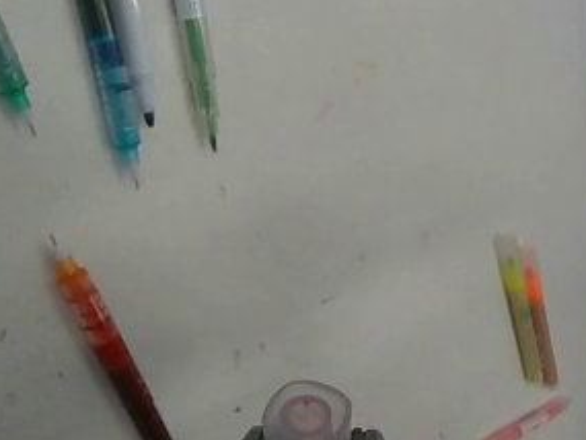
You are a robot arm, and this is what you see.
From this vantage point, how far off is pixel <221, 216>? Approximately 30.5 centimetres.
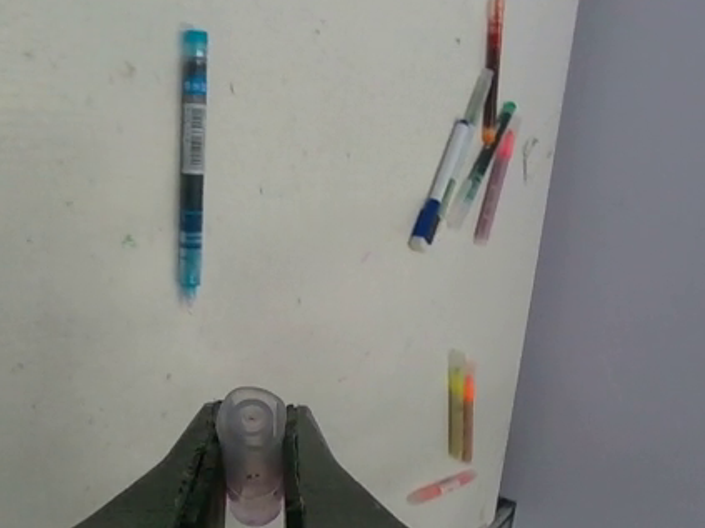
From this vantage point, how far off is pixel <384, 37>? Approximately 40.6 centimetres.
